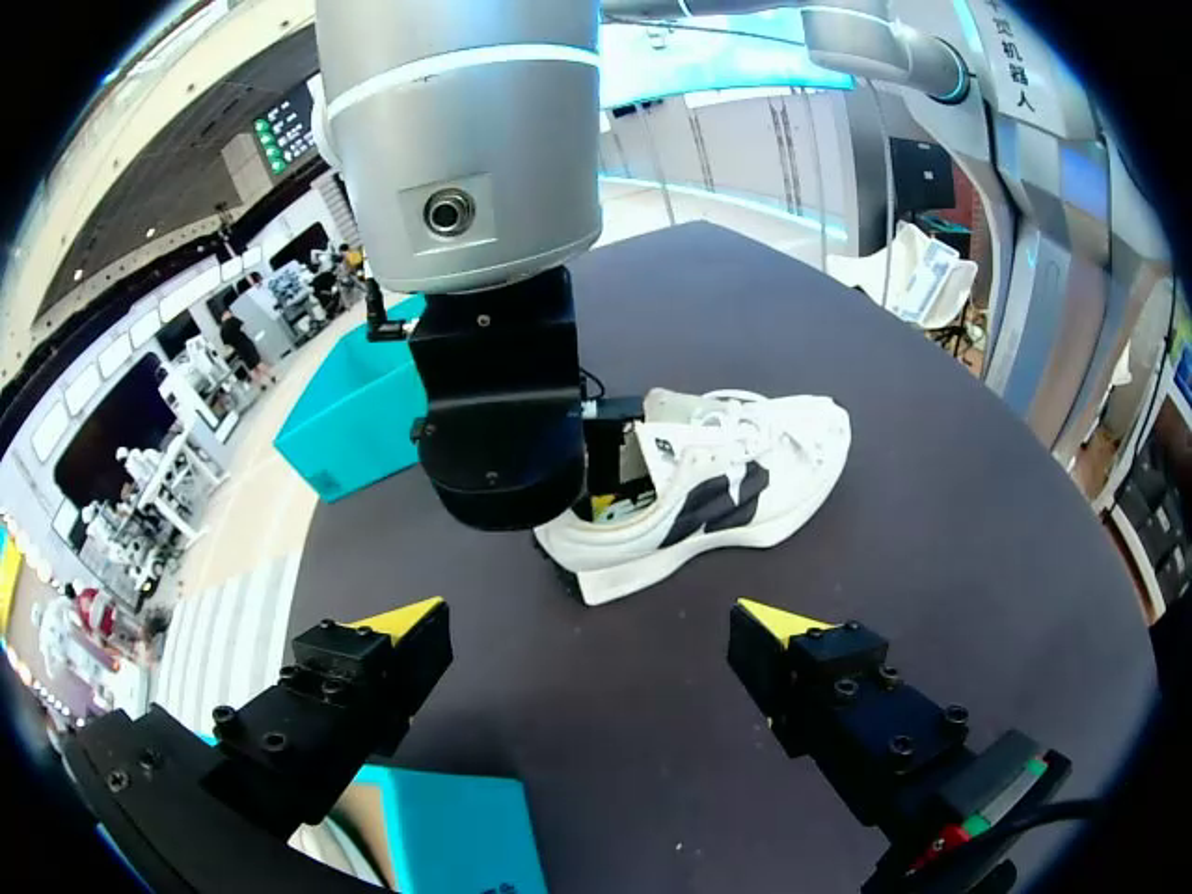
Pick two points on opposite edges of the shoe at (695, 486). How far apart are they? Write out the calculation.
True span ≈ 12.9 cm
Edge pixels: (662, 389), (716, 548)
Apparent span = √((716 - 662)² + (548 - 389)²) = 168 px
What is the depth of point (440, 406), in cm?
16.1
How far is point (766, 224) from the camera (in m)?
3.041
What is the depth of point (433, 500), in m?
0.456
